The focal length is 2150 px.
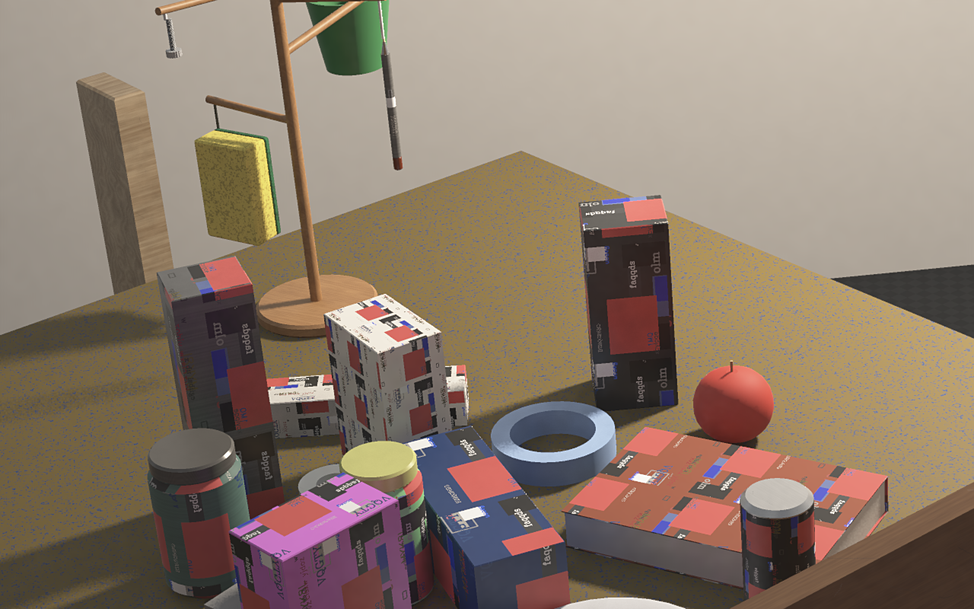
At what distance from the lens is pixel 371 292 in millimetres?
2207

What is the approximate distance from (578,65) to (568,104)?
79 mm

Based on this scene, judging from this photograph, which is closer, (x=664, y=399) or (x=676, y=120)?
(x=664, y=399)

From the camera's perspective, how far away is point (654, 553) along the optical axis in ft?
5.635

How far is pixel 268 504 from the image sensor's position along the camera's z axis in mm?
1838

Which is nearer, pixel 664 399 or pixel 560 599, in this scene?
pixel 560 599

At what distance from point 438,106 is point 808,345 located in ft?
6.906

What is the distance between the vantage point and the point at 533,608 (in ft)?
5.413

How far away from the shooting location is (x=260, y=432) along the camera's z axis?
180.9 cm

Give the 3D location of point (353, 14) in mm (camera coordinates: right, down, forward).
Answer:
(-136, -297, 2201)

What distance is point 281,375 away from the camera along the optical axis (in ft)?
6.848

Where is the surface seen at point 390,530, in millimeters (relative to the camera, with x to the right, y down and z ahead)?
(-69, 161, 1533)

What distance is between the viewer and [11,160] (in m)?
4.083

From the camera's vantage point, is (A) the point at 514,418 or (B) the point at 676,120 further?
(B) the point at 676,120

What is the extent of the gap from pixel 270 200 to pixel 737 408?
1.867 feet

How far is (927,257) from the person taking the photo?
167.39 inches

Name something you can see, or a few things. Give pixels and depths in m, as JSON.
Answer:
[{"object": "pen", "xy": [391, 107], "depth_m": 2.039}]

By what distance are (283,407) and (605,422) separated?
296mm
